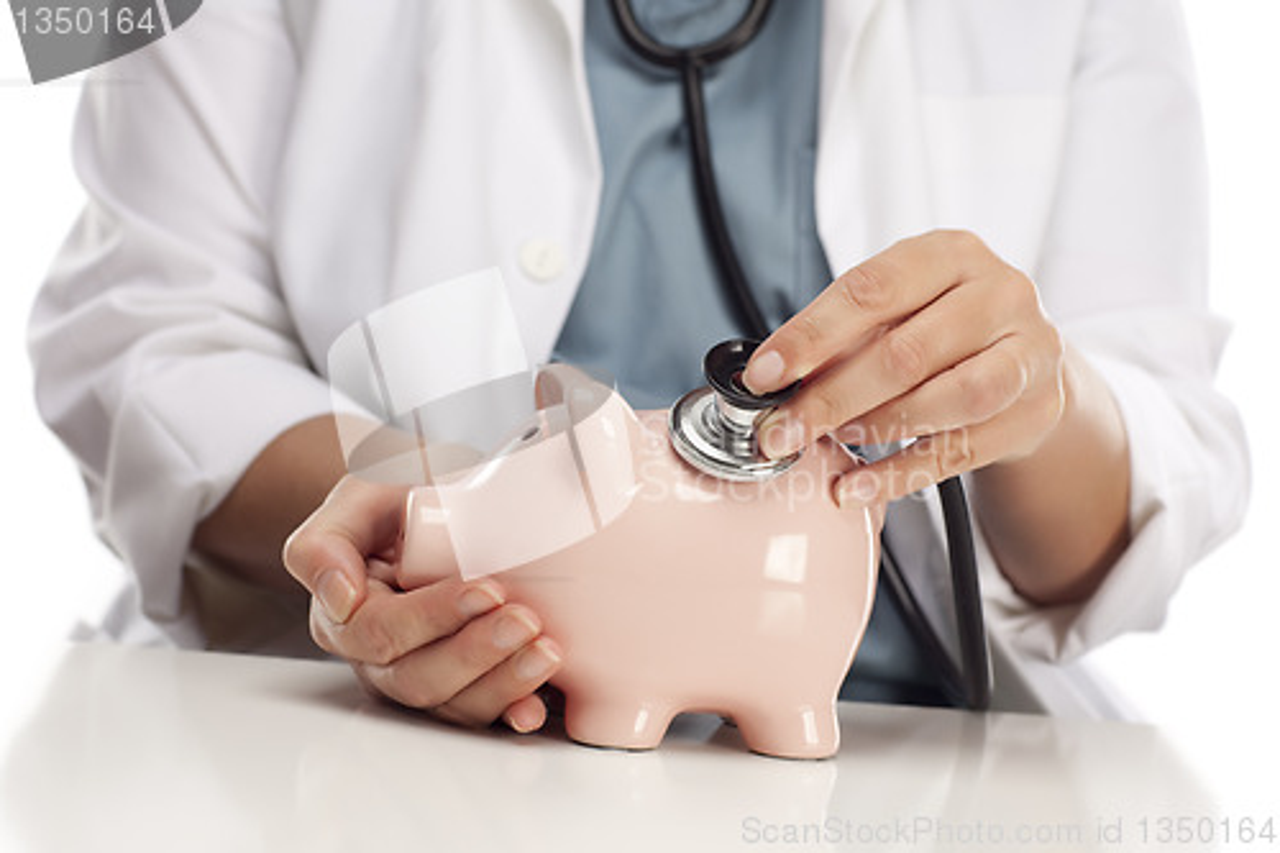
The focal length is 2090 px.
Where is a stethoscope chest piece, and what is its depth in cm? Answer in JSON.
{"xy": [728, 418], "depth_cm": 68.1}
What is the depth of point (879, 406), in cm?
69.5
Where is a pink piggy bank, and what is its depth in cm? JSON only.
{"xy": [661, 572], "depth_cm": 69.2}
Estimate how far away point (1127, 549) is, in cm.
93.2
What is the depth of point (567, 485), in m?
0.690
